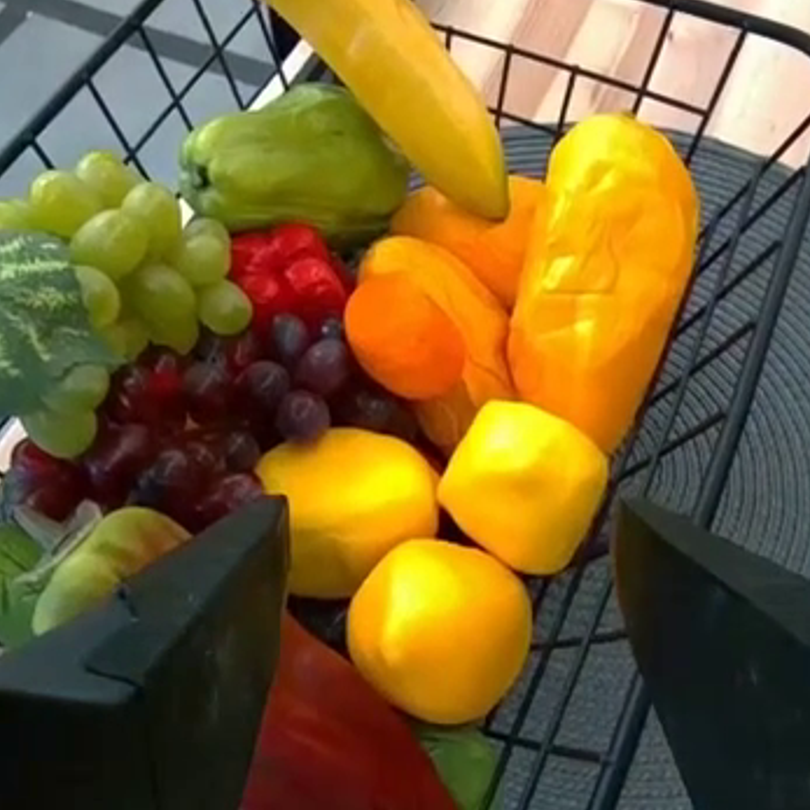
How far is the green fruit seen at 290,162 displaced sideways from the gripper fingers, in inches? Left by 2.0 inches.
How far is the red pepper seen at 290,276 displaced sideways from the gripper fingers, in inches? Left by 1.9 inches.
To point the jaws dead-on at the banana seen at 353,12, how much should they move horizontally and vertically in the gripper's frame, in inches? Left by 1.0 inches / up by 3.7 inches.
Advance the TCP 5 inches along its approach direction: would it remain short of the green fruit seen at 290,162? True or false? True.
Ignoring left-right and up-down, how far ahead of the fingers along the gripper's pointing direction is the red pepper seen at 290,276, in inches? About 6.9 inches.
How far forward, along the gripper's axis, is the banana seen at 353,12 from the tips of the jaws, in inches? About 7.8 inches.
